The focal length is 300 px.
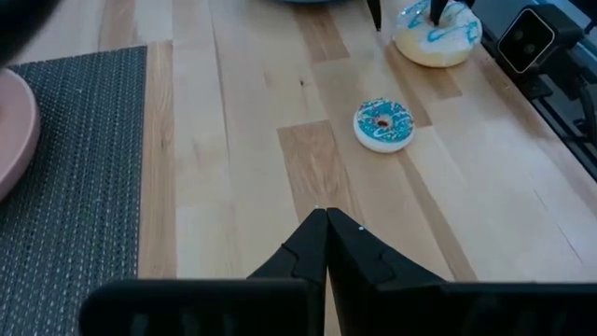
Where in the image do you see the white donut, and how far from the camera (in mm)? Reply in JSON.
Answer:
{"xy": [437, 37], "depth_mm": 277}

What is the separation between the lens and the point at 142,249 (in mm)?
208

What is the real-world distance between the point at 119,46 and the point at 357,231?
13.70 inches

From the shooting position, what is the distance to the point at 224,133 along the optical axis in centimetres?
25.9

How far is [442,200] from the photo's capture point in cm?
22.6

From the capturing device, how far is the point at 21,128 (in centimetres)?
23.2

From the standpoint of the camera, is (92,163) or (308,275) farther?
(92,163)

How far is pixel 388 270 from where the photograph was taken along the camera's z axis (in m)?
0.063

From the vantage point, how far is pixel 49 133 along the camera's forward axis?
0.260 meters

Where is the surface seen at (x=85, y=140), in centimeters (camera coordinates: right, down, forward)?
(-18.5, -2.6, 25.6)

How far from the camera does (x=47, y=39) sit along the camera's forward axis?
12.82 inches

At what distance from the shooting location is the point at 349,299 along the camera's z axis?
0.074 meters

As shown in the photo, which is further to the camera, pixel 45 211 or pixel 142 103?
pixel 142 103

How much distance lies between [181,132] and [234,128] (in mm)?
46

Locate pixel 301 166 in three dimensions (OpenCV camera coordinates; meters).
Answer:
(0.001, -0.003, 0.242)

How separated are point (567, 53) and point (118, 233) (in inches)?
15.09

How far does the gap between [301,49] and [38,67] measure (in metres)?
0.268

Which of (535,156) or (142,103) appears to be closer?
(535,156)
